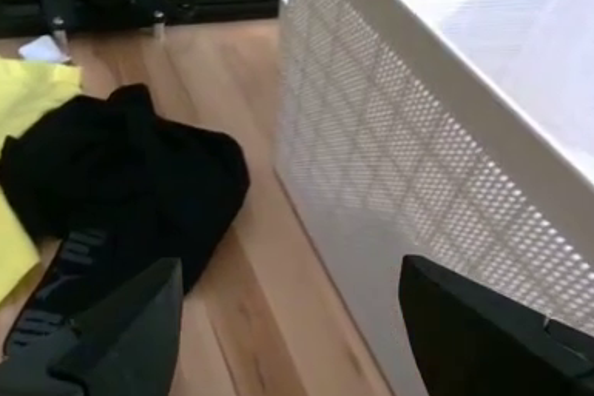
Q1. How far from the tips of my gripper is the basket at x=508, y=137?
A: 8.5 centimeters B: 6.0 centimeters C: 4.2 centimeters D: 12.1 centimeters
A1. D

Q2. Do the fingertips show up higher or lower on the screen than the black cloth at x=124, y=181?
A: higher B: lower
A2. B

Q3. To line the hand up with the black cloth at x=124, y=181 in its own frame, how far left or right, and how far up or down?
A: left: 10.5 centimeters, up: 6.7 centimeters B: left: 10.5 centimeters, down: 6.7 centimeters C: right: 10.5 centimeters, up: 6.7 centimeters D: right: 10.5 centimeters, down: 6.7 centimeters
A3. B

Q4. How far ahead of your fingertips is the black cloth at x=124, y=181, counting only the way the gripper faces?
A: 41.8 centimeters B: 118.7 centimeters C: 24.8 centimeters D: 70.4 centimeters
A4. C

